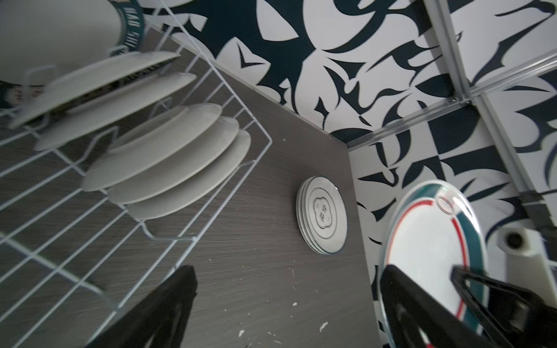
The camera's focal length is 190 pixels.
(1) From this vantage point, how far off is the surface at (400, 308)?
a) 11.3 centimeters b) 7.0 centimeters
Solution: b
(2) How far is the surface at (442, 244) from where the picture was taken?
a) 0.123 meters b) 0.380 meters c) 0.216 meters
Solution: c
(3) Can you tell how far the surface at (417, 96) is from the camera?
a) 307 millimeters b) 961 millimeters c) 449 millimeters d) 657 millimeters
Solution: d
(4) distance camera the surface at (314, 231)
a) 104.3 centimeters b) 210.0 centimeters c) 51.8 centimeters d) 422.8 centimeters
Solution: c
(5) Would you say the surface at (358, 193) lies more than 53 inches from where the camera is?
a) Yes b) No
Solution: b
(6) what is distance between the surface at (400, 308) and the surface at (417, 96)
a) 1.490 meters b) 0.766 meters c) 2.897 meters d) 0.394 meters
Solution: b
